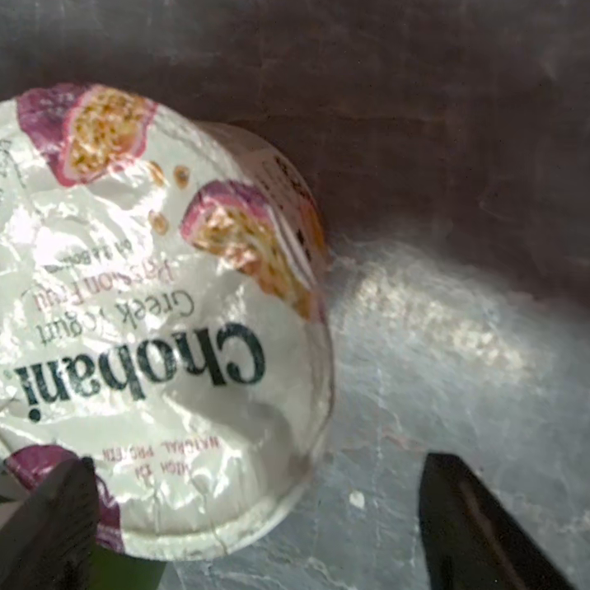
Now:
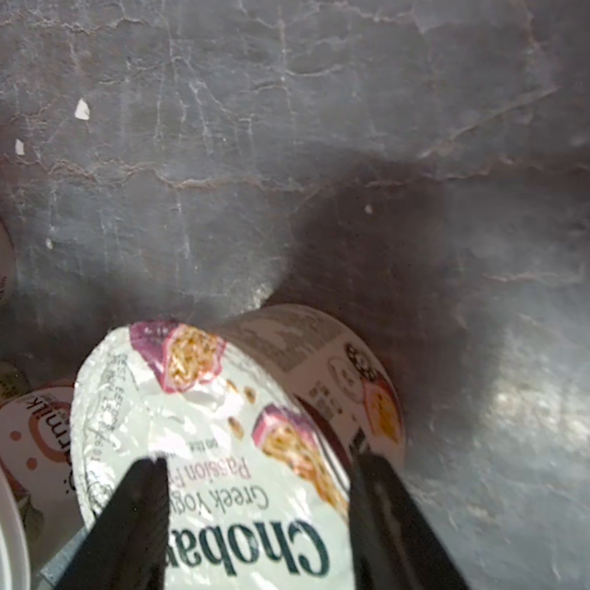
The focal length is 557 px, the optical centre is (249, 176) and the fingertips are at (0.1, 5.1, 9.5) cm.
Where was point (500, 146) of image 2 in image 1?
out of view
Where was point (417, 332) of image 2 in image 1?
[486, 87]
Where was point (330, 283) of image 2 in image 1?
[377, 30]
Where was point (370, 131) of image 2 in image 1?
out of view
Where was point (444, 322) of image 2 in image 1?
[526, 72]
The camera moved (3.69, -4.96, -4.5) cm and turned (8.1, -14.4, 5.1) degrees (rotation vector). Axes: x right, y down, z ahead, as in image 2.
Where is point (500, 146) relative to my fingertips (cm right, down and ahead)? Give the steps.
Match in image 1: out of view, so can't triangulate
Depth ~ 13.9 cm
Right of the camera = (x - centre x) * depth / focal length = (500 - 249) * 13.9 / 557 = 6.3 cm
Down from the camera = (y - centre y) * depth / focal length = (146 - 176) * 13.9 / 557 = -0.7 cm
From the fingertips = (right, down, depth) - fingertips = (6.3, -0.7, 13.9) - (0.1, 5.1, 9.5) = (6.2, -5.8, 4.4) cm
Between the fingers? no
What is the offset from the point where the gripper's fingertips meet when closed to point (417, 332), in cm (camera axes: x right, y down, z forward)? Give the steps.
Match in image 1: (486, 87)
Lens distortion: small
Corrected for the turn = (486, 87) rotated by (-8.1, 14.4, -5.1) degrees = (662, 129)
Parallax in x = 662 - 417 = 245 px
Pixels from centre = 662 - 249 = 413 px
Depth = (focal length * move right - pixels from centre * move ahead) / parallax = (557 * 3.69 - 413 * (-4.5)) / 245 = (2055.33 - (-1858.5)) / 245 = 3913.83 / 245 = 16.0 cm
Right of the camera ~ 4.8 cm
Down from the camera ~ 4.2 cm
From the fingertips = (right, down, depth) - fingertips = (4.8, 4.2, 16.0) - (0.1, 5.1, 9.5) = (4.7, -0.9, 6.5) cm
Between the fingers? no
